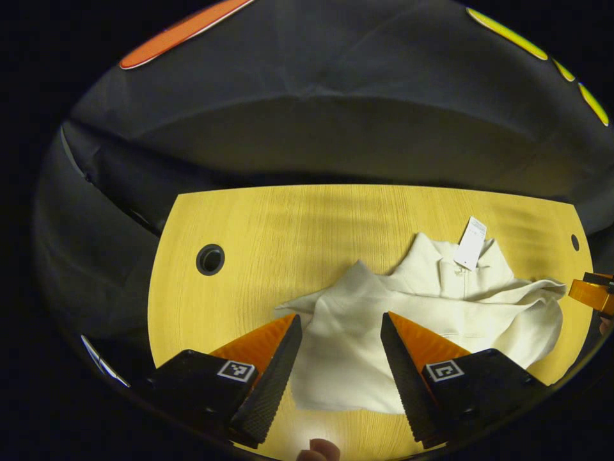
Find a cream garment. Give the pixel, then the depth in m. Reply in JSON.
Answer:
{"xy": [449, 314], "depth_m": 0.176}

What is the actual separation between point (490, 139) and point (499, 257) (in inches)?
8.00

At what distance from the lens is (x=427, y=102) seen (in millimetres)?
160

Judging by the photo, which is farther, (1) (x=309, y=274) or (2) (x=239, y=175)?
(2) (x=239, y=175)

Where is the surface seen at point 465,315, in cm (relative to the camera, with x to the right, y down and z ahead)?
(18.4, 11.7, 16.9)

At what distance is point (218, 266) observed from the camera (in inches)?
10.82

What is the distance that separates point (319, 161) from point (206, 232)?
22.2 cm

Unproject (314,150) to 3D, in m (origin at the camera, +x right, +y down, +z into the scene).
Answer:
(0.007, -0.129, 0.270)

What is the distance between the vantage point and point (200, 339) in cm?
22.3

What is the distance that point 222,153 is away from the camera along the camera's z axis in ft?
0.95

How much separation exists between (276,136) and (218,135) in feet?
0.30

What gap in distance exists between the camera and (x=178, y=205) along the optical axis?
0.37 metres

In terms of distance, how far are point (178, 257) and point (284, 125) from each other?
0.29m

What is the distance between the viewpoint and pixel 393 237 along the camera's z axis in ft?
0.84

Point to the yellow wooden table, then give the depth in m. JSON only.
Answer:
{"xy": [244, 301], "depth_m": 0.244}

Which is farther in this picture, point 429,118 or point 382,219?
point 382,219

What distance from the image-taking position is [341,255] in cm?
25.5

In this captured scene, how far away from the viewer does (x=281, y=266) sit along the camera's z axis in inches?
10.26

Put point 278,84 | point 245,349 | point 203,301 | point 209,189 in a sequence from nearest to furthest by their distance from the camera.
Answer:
point 245,349
point 278,84
point 203,301
point 209,189
